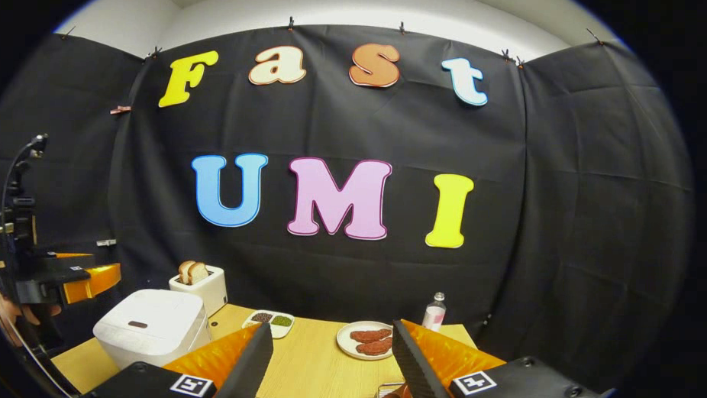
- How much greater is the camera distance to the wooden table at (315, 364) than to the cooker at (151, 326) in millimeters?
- My estimate is 188mm.
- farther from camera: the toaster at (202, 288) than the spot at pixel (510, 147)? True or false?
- false
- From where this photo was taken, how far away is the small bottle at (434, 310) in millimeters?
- That's 618mm.
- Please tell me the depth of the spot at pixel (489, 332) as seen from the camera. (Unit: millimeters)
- Maybe 826mm.
